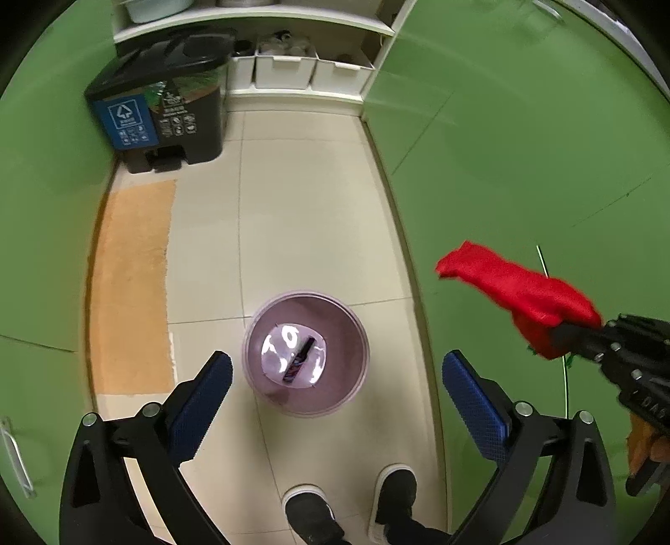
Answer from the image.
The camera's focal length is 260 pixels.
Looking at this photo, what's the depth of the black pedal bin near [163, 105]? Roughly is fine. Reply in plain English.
The camera is 16 inches from the black pedal bin near [163, 105].
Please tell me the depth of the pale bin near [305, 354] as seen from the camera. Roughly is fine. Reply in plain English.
The pale bin near [305, 354] sits about 21 inches away.
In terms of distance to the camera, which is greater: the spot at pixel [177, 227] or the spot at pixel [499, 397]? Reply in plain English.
The spot at pixel [177, 227].
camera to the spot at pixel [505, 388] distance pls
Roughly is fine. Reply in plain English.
Close to 15 inches.
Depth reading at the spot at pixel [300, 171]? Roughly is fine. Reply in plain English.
Depth: 29 inches.
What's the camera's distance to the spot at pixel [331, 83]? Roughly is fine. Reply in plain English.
Looks like 29 inches.
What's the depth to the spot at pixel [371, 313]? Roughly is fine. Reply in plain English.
I'd say 26 inches.
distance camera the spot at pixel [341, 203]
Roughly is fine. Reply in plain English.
I'd say 29 inches.
